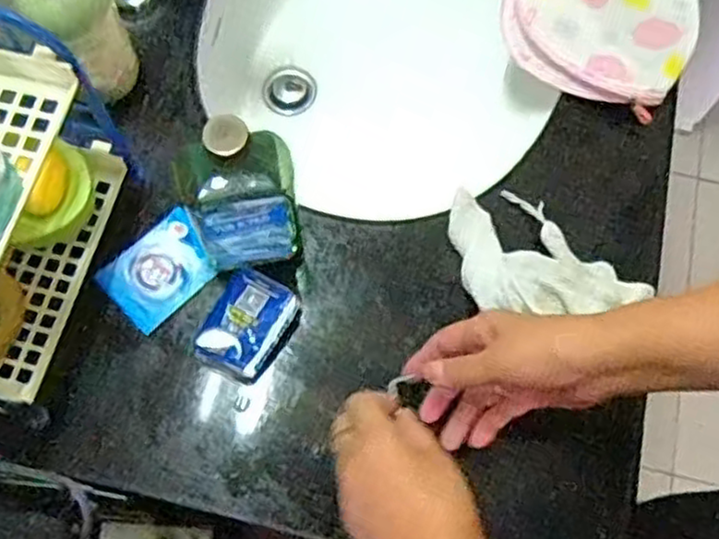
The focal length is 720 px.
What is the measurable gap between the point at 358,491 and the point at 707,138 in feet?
4.561

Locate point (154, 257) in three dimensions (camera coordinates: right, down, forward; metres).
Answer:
(-0.171, -0.010, 0.606)

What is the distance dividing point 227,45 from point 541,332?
21.29 inches

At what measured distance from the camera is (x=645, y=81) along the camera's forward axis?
66.3cm

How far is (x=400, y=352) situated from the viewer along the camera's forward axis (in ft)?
1.931

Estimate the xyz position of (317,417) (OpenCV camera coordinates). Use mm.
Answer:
(-33, 117, 570)

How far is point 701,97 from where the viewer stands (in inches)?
57.15

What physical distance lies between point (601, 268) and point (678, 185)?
1047 mm

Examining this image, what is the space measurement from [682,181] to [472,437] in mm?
1197

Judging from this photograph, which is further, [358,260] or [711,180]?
[711,180]

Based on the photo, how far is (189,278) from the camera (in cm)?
60.3

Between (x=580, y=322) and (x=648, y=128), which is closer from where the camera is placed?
(x=580, y=322)

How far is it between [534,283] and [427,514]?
0.226m

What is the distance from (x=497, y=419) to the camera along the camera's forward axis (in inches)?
20.71

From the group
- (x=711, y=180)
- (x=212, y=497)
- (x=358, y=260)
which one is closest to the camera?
(x=212, y=497)

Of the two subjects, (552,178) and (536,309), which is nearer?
(536,309)

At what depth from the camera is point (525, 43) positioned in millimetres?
691

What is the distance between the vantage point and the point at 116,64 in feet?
2.059

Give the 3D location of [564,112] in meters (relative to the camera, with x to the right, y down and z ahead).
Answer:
(0.188, -0.144, 0.663)

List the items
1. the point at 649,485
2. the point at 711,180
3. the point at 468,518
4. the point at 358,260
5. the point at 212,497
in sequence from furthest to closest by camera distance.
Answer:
the point at 711,180
the point at 649,485
the point at 358,260
the point at 212,497
the point at 468,518

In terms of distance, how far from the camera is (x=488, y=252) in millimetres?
606

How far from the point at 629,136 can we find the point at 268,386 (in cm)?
39.5

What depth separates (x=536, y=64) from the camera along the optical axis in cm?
68.2
